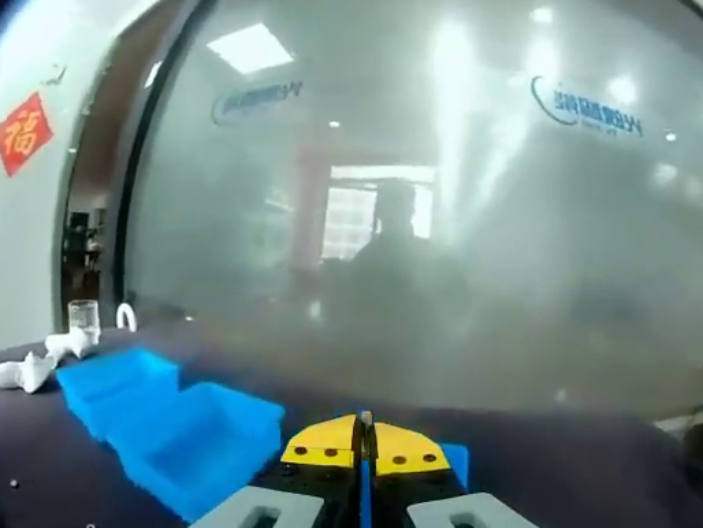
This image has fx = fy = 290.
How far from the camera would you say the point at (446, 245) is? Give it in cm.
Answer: Around 40.0 cm
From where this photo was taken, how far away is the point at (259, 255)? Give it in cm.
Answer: Around 49.2 cm
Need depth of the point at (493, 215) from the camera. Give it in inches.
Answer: Around 14.9 in
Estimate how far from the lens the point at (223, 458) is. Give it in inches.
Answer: Around 8.9 in
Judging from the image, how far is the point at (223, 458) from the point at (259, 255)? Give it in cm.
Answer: Around 34.0 cm
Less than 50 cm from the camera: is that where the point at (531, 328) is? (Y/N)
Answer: Y
